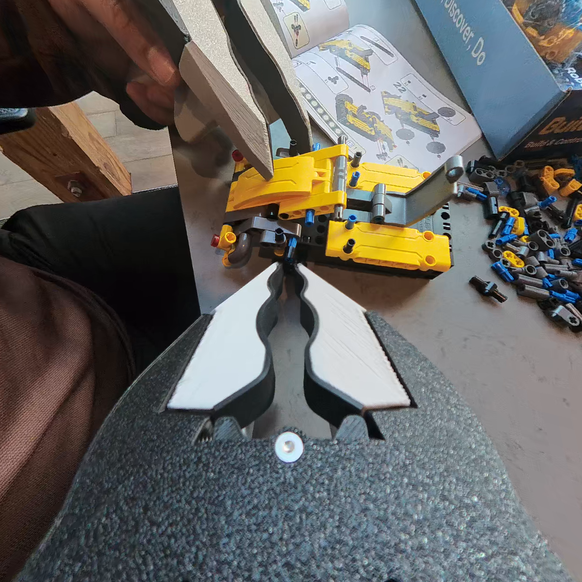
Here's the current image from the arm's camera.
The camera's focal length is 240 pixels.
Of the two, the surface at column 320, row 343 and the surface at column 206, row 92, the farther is the surface at column 206, row 92.
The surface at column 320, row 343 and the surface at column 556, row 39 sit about thirty-seven centimetres from each other.
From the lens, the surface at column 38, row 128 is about sixty-three centimetres away.
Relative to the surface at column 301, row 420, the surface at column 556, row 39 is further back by eight centimetres.
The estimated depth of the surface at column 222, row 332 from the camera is nine centimetres.
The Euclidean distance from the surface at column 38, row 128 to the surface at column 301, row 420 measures ninety-five centimetres.
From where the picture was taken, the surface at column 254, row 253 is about eighteen centimetres away.
